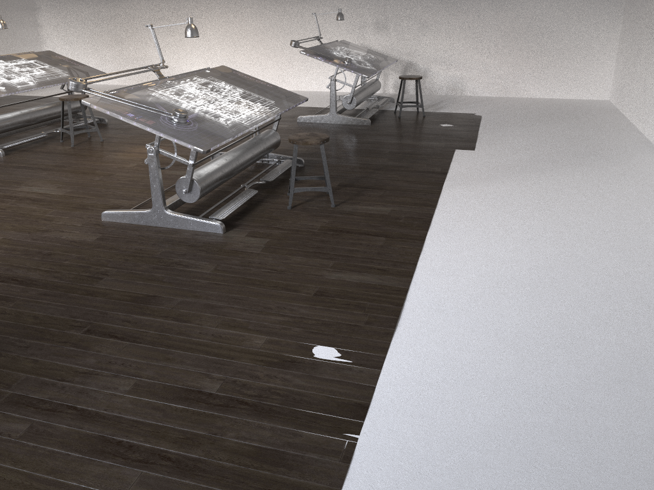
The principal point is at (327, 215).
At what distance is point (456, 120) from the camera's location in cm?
735

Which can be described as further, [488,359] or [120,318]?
[120,318]

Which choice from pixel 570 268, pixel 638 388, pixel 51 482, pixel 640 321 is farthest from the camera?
pixel 570 268

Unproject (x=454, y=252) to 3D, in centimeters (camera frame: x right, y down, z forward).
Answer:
(80, 24, 355)

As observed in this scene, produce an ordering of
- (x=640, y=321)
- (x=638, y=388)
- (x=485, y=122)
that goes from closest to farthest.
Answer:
1. (x=638, y=388)
2. (x=640, y=321)
3. (x=485, y=122)

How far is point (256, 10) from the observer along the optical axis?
974cm

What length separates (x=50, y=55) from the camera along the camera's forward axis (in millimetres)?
7357

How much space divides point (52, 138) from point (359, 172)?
154 inches

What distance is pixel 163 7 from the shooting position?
33.5 ft

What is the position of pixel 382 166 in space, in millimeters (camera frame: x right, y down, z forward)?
(533, -470, 5394)

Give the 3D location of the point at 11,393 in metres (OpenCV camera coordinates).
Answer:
(-1.30, 0.73, 2.32)

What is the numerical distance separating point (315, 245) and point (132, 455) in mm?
1899

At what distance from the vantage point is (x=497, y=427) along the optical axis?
2.10 meters

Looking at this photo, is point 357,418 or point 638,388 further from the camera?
point 638,388

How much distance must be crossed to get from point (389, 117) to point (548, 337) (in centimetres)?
530

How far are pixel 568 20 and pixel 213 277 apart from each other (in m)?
7.47

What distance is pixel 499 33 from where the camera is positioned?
8.78 meters

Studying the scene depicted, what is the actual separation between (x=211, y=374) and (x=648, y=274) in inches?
98.1

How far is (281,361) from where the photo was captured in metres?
2.50

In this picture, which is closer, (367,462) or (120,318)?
(367,462)

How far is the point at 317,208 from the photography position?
4.34m

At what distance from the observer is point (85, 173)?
5.31m

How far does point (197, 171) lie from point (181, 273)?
97cm
